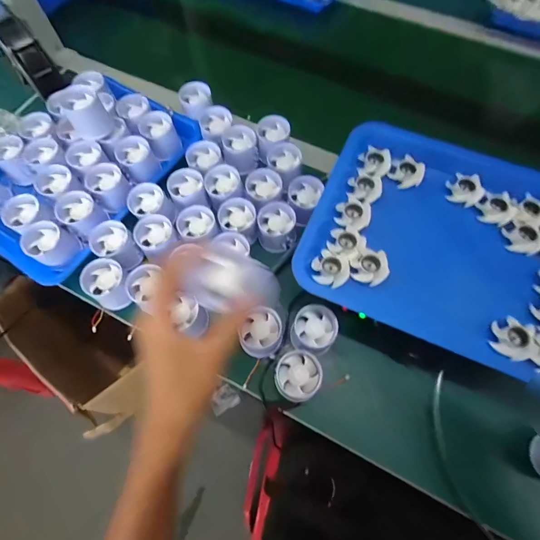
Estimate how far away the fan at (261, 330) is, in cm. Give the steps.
Edges: (261, 307), (261, 358)
Real size ≈ 6.5 cm
Apparent size = 358 - 307 = 51 px
Focal length ≈ 330 px
Distance = focal length * real size / apparent size = 330 * 6.5 / 51 = 42.1 cm
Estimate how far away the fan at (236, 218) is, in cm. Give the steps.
Edges: (249, 201), (249, 244)
Real size ≈ 6.1 cm
Apparent size = 244 - 201 = 43 px
Distance = focal length * real size / apparent size = 330 * 6.1 / 43 = 46.8 cm
